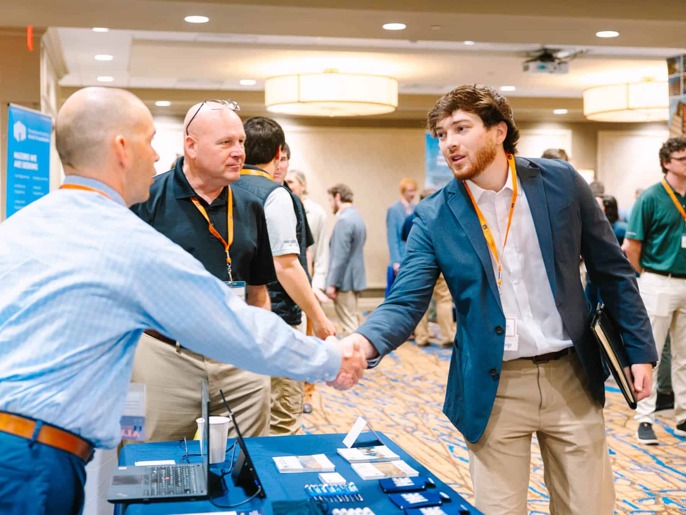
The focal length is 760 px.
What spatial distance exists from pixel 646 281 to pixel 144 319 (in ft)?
13.9

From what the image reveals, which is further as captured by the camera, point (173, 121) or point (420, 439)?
point (173, 121)

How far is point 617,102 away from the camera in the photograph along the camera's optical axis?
29.1 ft

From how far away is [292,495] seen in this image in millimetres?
1879

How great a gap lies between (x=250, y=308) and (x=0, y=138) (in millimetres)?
6185

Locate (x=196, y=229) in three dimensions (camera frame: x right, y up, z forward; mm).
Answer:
(-519, 98, 2702)

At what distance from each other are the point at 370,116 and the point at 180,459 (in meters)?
10.9

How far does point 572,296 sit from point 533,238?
202 millimetres

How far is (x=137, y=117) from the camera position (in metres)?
1.68

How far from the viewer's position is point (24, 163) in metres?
5.31

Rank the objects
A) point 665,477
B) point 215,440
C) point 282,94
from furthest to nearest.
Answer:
point 282,94 > point 665,477 > point 215,440

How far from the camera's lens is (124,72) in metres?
9.81

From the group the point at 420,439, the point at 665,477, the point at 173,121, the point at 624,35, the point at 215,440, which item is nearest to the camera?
the point at 215,440

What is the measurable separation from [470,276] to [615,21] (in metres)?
4.26

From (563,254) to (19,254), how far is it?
4.79 feet

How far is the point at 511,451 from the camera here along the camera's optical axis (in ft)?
7.23

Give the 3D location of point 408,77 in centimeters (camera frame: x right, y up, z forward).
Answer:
(86, 236, 994)

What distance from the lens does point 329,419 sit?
542cm

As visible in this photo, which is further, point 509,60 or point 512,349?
point 509,60

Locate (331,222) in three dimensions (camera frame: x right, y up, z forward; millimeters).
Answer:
(-181, 572, 12323)

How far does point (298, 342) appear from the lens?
177 centimetres

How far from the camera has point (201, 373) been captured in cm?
268

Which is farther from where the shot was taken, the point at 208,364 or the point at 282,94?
the point at 282,94
